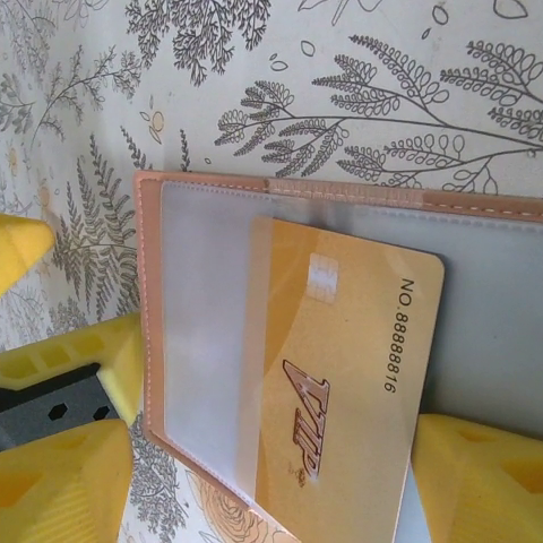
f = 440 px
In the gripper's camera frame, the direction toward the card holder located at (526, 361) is up.
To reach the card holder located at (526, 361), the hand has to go right.
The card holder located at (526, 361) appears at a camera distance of 8.3 cm.
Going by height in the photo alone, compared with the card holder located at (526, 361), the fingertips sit lower.
